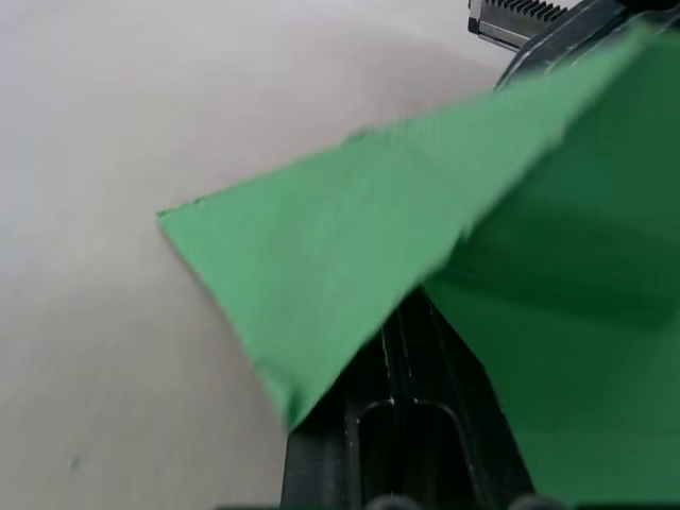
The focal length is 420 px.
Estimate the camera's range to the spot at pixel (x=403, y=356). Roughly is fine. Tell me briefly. 7 cm from the camera.
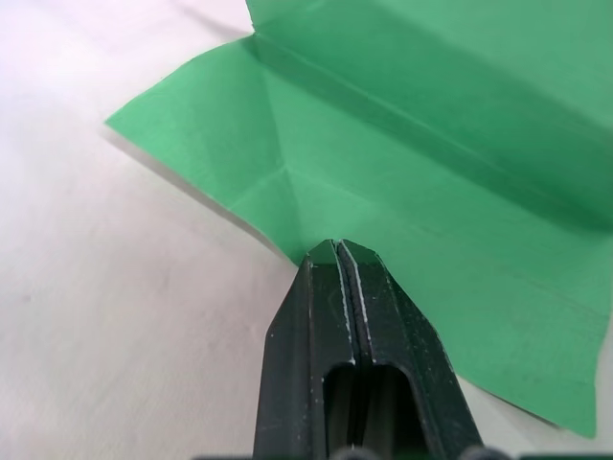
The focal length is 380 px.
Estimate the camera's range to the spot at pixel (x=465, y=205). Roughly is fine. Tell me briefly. 12 cm from the camera.
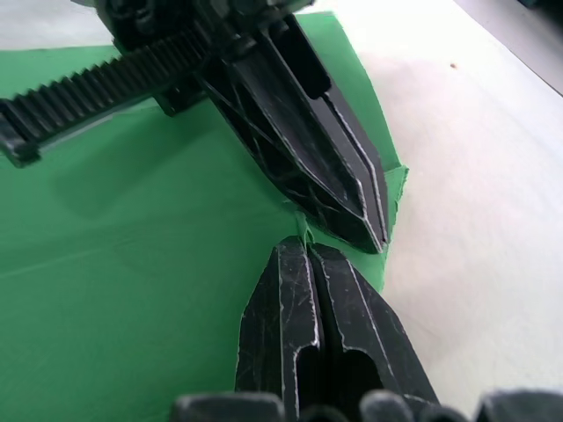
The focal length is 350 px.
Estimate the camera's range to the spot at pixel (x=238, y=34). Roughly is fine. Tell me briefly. 9 cm from the camera.
